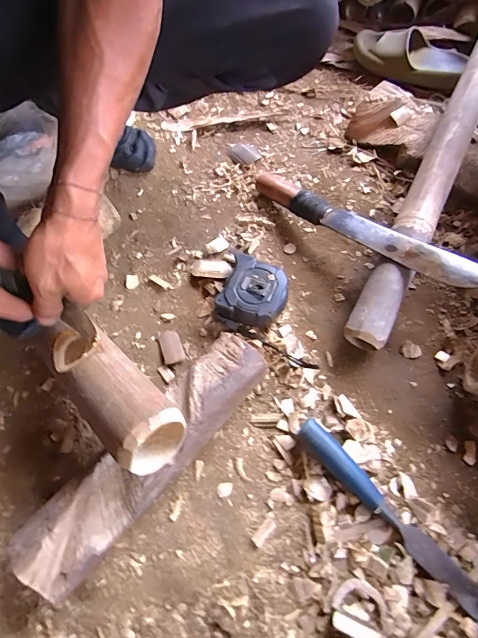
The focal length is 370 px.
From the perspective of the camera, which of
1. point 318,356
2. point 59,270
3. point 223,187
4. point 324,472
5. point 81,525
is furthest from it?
point 223,187

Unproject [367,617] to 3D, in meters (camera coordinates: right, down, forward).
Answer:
(0.114, 0.260, 0.342)

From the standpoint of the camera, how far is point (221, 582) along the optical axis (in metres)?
0.36

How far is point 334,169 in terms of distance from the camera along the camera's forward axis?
23.55 inches

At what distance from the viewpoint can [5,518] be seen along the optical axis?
39.1 cm

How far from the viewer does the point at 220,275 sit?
0.49 m

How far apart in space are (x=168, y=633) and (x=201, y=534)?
0.248ft

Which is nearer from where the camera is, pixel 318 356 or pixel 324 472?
pixel 324 472

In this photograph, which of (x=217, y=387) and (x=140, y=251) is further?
(x=140, y=251)

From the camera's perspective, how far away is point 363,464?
1.286ft

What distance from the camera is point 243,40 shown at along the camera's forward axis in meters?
0.36

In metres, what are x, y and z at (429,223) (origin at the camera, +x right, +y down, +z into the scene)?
(0.237, -0.120, 0.446)

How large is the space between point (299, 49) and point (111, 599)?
577 millimetres

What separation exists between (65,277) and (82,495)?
193 mm

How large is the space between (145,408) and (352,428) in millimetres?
224

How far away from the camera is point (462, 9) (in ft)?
2.24

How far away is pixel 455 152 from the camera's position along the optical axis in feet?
1.55

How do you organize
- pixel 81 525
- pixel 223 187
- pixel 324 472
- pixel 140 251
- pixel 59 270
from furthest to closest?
1. pixel 223 187
2. pixel 140 251
3. pixel 324 472
4. pixel 81 525
5. pixel 59 270

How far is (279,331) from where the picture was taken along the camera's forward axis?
464 mm

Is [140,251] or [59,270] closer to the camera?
[59,270]

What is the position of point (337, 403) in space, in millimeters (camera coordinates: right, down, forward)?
(110, 92, 416)

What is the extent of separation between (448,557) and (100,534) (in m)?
0.32

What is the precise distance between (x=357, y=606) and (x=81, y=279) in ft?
1.23
